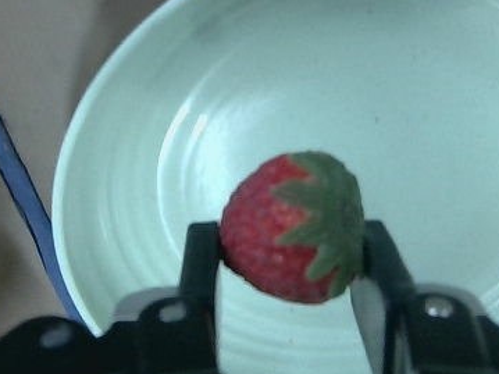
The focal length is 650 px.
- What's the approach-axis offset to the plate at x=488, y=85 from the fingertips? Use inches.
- approximately 2.3 inches
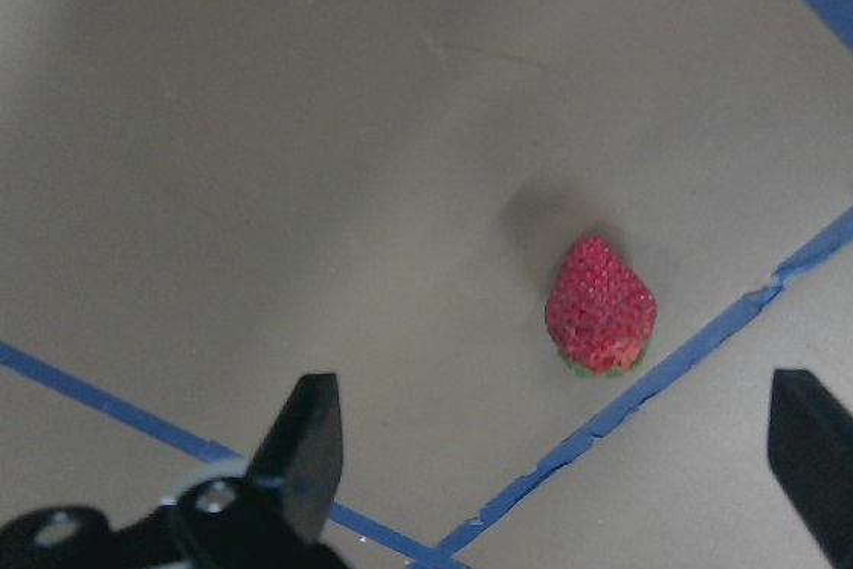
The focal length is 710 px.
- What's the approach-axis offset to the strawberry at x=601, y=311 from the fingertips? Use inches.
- approximately 1.5 inches
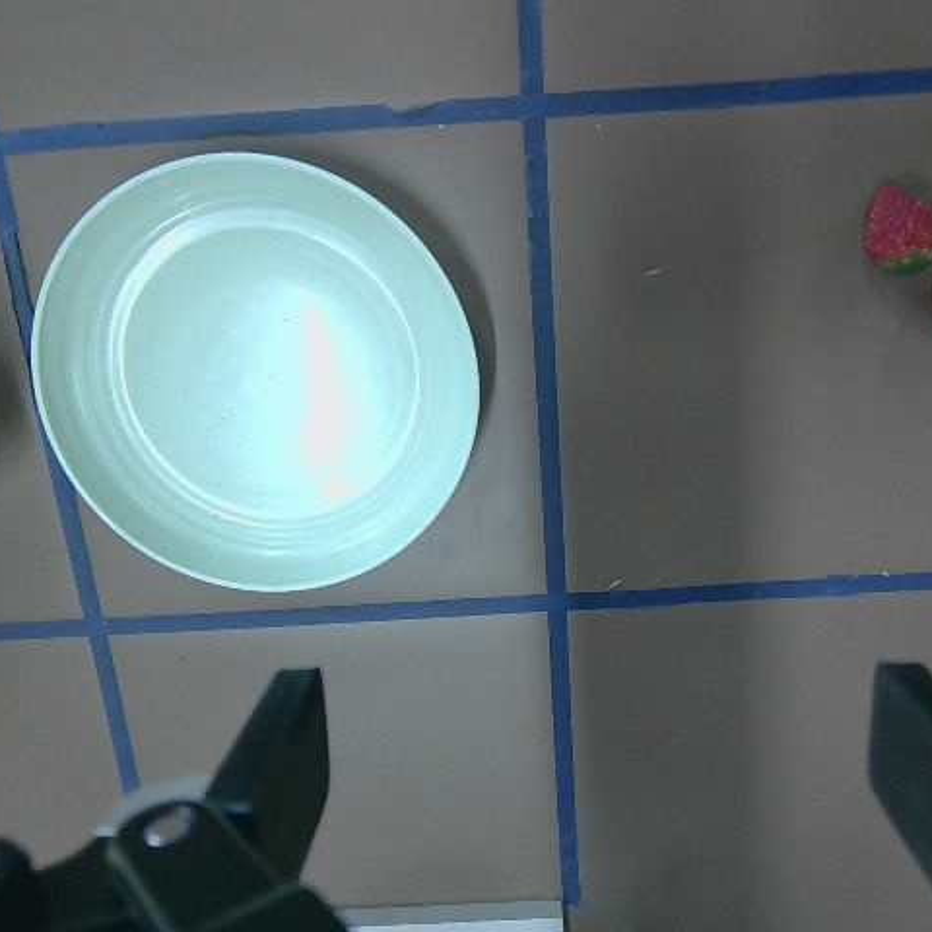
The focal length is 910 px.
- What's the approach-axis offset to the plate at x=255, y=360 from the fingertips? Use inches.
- approximately 10.6 inches
